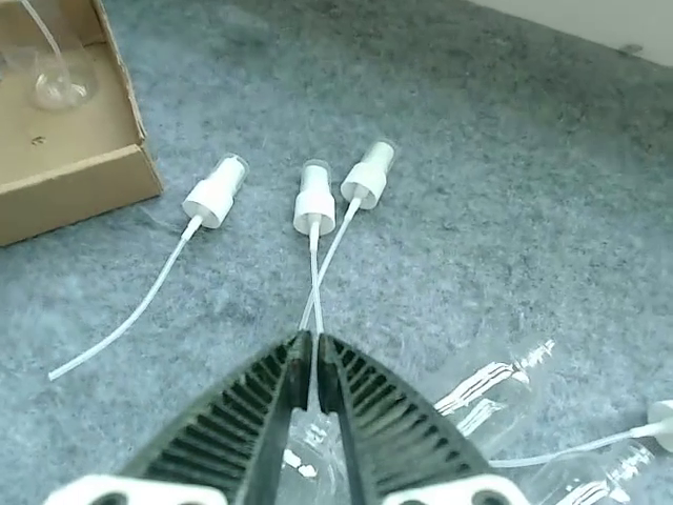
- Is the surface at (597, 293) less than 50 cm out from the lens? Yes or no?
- yes
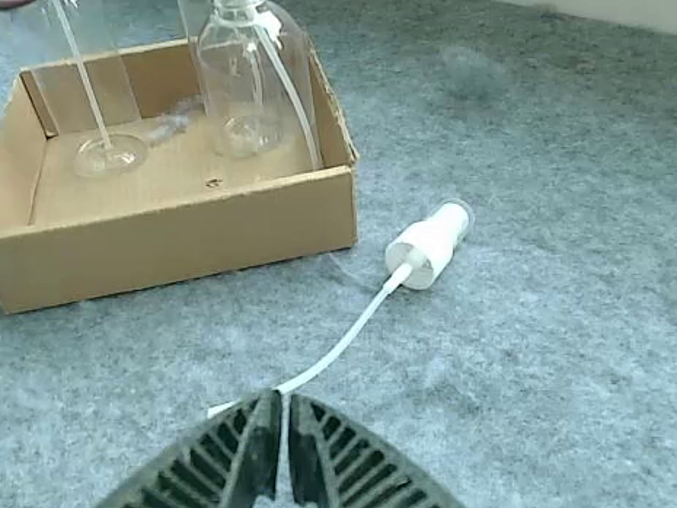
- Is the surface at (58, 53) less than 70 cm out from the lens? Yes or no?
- yes
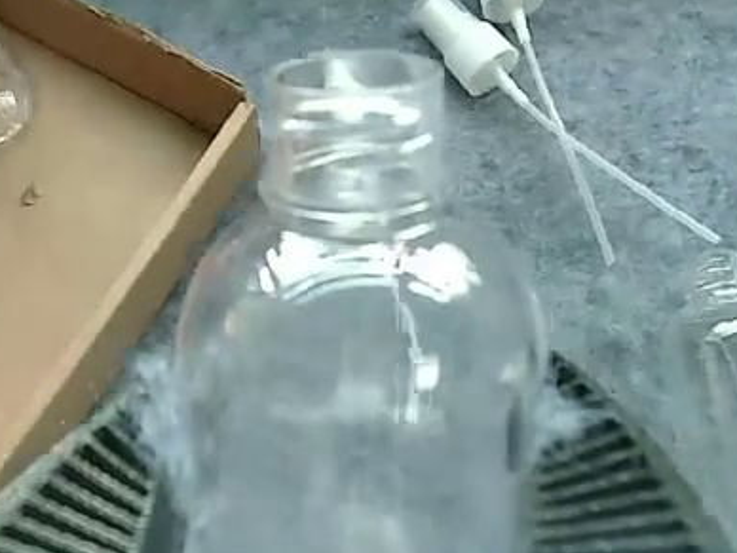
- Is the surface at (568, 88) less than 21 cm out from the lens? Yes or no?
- no
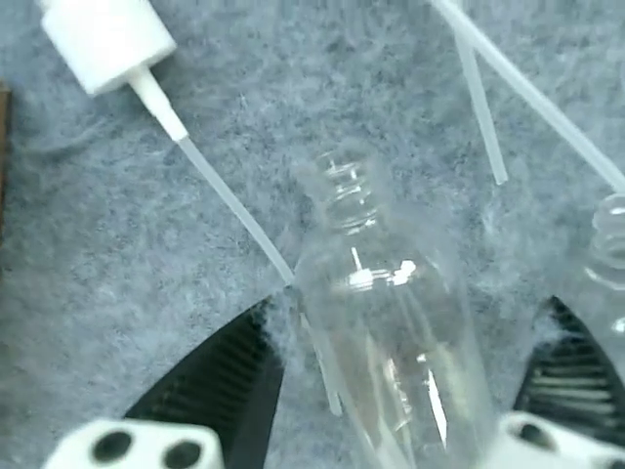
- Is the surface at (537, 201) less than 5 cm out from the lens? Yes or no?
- no
